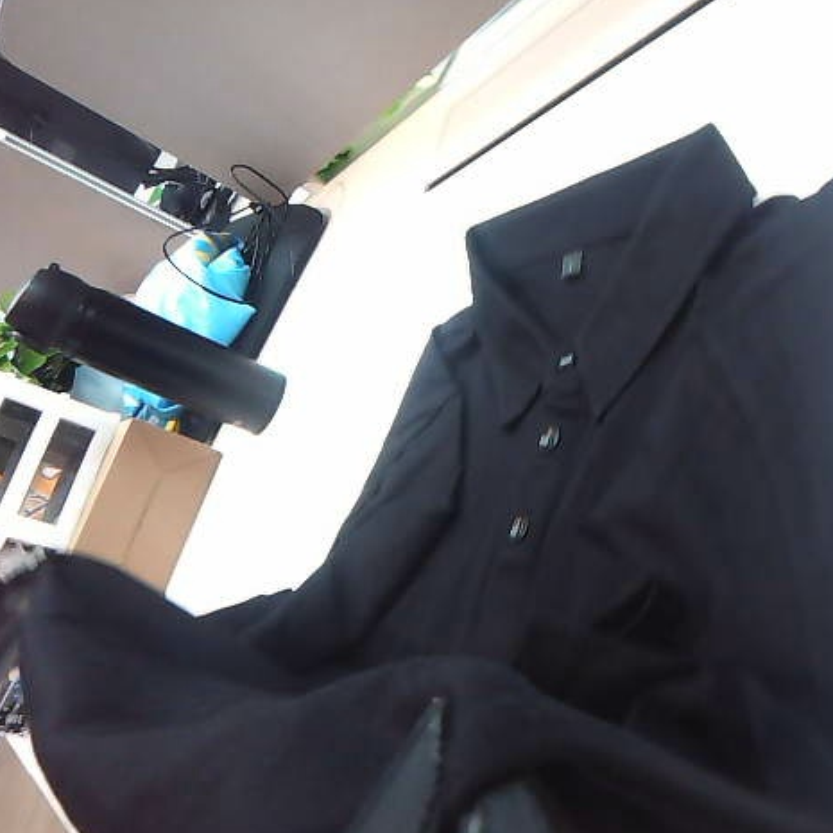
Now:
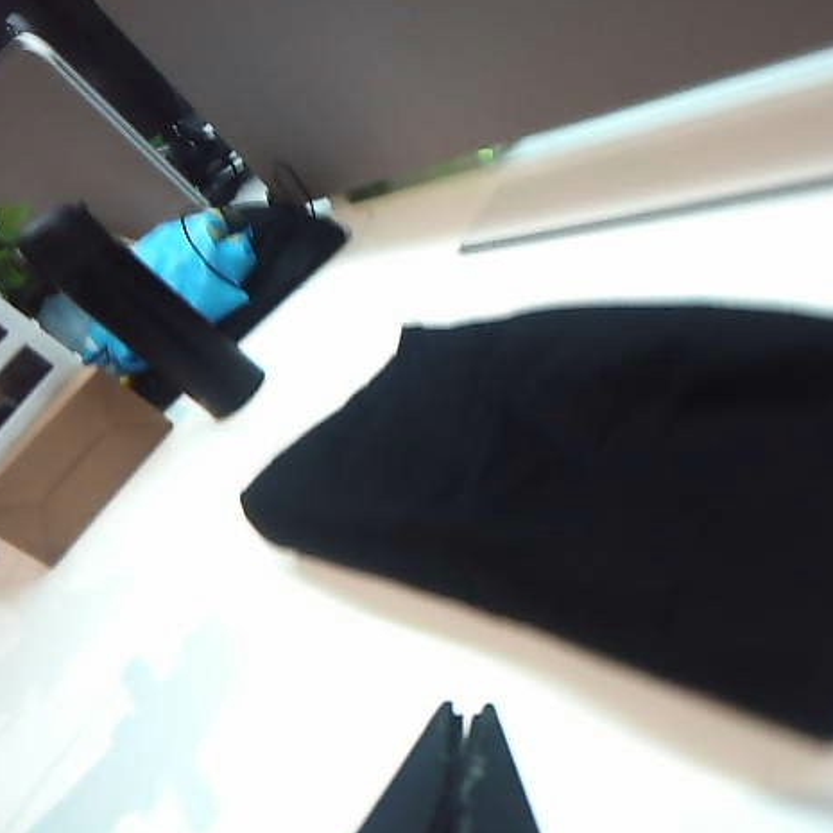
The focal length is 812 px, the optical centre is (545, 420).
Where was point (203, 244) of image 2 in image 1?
[195, 271]
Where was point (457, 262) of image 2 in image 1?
[428, 200]
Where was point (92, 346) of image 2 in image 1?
[131, 403]
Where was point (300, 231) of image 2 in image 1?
[284, 228]
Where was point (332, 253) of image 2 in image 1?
[320, 237]
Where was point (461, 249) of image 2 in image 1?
[429, 187]
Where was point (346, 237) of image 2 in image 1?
[327, 217]
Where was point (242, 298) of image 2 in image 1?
[249, 311]
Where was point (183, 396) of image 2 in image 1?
[223, 426]
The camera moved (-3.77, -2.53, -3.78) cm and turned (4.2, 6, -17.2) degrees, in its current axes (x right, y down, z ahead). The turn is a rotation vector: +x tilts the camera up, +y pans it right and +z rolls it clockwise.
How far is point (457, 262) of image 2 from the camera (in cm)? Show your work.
Same point in image 1: (428, 200)
Lens distortion: small
Without the rotation = (428, 200) rotated by (-4.2, -6, 17.2) degrees = (406, 222)
Parallax in x = 406 − 457 = -51 px
Pixels from centre = 406 − 545 = -139 px
Depth = (focal length × move right − pixels from centre × move ahead) / parallax = (812 × (-3.77) − (-139) × (-3.78)) / (-51) = (-3061.24 − 525.42) / (-51) = -3586.66 / (-51) = 70.3 cm
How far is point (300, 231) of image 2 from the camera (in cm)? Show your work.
Same point in image 1: (284, 228)
Lens distortion: small
Without the rotation = (284, 228) rotated by (-4.2, -6, 17.2) degrees = (256, 201)
Parallax in x = 256 − 300 = -44 px
Pixels from centre = 256 − 545 = -289 px
Depth = (focal length × move right − pixels from centre × move ahead) / parallax = (812 × (-3.77) − (-289) × (-3.78)) / (-44) = (-3061.24 − 1092.42) / (-44) = -4153.66 / (-44) = 94.4 cm
